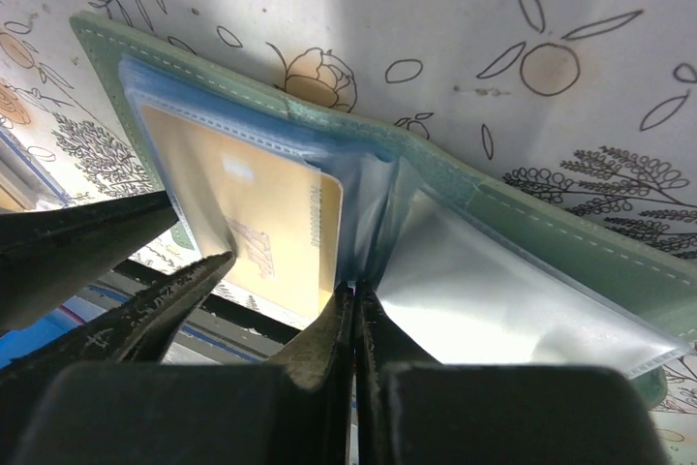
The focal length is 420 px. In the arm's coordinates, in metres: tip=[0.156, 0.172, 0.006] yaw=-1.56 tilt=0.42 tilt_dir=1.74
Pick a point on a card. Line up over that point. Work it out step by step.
Card: pixel (260, 202)
Where the gripper would land: (359, 281)
Offset right in the image ≈ -0.023 m
Offset up in the image ≈ 0.045 m
Image right, in the arm's axes = (cos(yaw), sin(yaw)) = (cos(-1.56), sin(-1.56)) = (0.011, -1.000)
Image up, in the arm's axes = (-sin(yaw), cos(yaw)) = (1.000, 0.011)
Move = offset right · image right + offset up · image up = -0.023 · (0.011, -1.000) + 0.045 · (1.000, 0.011) = (0.045, 0.023) m
Target = tip + move = (0.156, 0.172) + (0.045, 0.023) = (0.201, 0.195) m
Distance to move = √(0.045² + 0.023²) = 0.051 m
Lined up to begin with (within 0.02 m)? 0.051 ≥ 0.02, so no
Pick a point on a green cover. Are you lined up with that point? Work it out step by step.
Green cover: pixel (690, 302)
Where the gripper would land: (359, 281)
Offset right in the image ≈ 0.081 m
Offset up in the image ≈ 0.049 m (measured in the arm's xy plane; from this camera angle, the point appears below the landing spot)
Image right, in the arm's axes = (cos(yaw), sin(yaw)) = (cos(-1.56), sin(-1.56)) = (0.011, -1.000)
Image up, in the arm's axes = (-sin(yaw), cos(yaw)) = (1.000, 0.011)
Move = offset right · image right + offset up · image up = 0.081 · (0.011, -1.000) + 0.049 · (1.000, 0.011) = (0.050, -0.080) m
Target = tip + move = (0.156, 0.172) + (0.050, -0.080) = (0.206, 0.092) m
Distance to move = √(0.050² + (-0.080)²) = 0.094 m
Lined up (within 0.02 m)? 0.094 ≥ 0.02, so no
